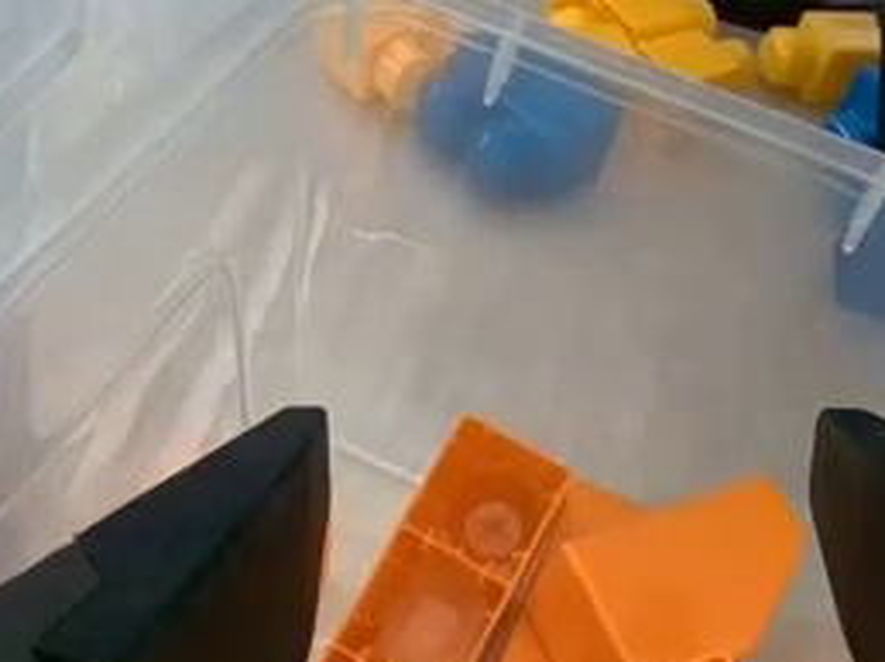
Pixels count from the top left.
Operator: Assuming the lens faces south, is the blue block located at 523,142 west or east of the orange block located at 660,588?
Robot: east
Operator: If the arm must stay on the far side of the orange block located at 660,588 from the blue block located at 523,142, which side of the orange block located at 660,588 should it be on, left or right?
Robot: right
